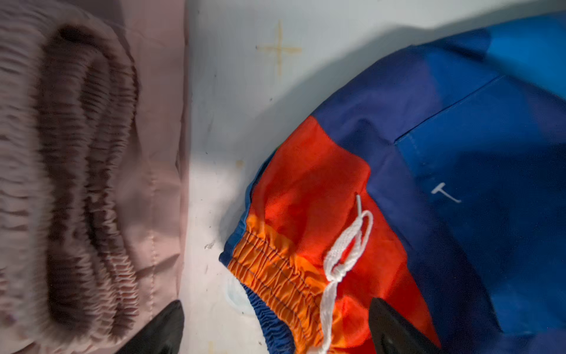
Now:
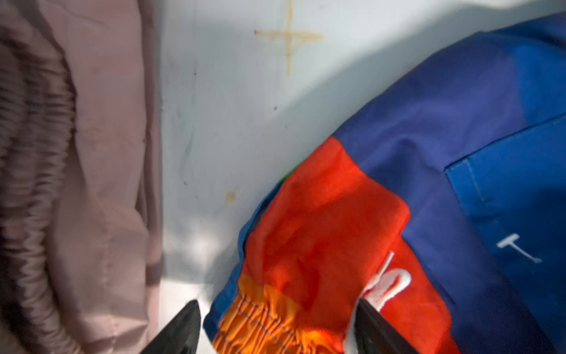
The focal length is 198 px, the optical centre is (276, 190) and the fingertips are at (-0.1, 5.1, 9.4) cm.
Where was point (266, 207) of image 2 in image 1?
[265, 167]
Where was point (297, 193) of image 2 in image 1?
[287, 156]
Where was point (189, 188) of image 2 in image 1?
[209, 156]
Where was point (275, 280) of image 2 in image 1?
[273, 223]
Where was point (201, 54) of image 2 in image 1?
[220, 62]
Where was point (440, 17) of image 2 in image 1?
[382, 35]
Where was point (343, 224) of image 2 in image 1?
[322, 180]
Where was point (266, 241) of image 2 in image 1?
[267, 189]
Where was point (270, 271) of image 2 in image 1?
[269, 214]
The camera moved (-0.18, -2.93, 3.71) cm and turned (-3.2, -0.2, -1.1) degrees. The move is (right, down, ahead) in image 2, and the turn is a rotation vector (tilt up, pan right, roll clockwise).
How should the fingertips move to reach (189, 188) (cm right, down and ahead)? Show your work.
In image 1: (209, 156)
Lens distortion: small, but non-square pixels can throw off triangulation
Depth by eye ≈ 9.9 cm
Right of the camera = (x - centre x) × depth / focal length = (189 - 276) × 9.9 / 198 = -4.4 cm
Down from the camera = (y - centre y) × depth / focal length = (188 - 190) × 9.9 / 198 = -0.1 cm
From the fingertips = (right, down, depth) - fingertips = (-4.4, -0.1, 9.9) - (-0.1, 5.1, 9.4) = (-4.3, -5.2, 0.5) cm
Between the fingers? no
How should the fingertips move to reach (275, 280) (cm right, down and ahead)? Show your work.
In image 1: (273, 223)
Lens distortion: small
With the camera's turn undone = (273, 223) rotated by (3.2, 0.2, 1.1) degrees = (273, 212)
Parallax in y = 212 - 280 = -68 px
Pixels from centre = 212 - 190 = 22 px
Depth = (focal length × move down - pixels from centre × move ahead) / parallax = (198 × (-2.93) - 22 × 3.71) / (-68) = (-580.14 - 81.62) / (-68) = -661.76 / (-68) = 9.7 cm
Right of the camera ≈ 0.0 cm
Down from the camera ≈ 4.1 cm
From the fingertips = (right, down, depth) - fingertips = (0.0, 4.1, 9.7) - (-0.1, 5.1, 9.4) = (0.1, -1.0, 0.3) cm
Between the fingers? maybe
